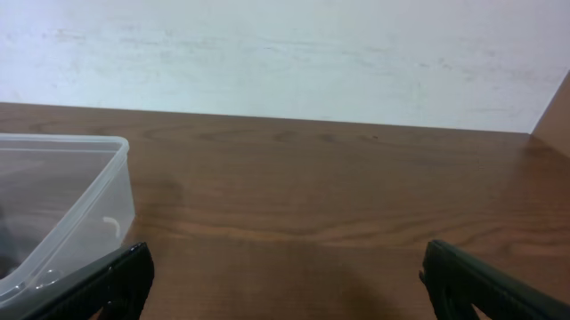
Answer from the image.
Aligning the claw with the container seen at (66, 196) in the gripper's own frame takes 26 cm to the left and 11 cm down.
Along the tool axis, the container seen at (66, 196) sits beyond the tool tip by 22 cm.
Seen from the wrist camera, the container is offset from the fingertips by 26 cm to the left.
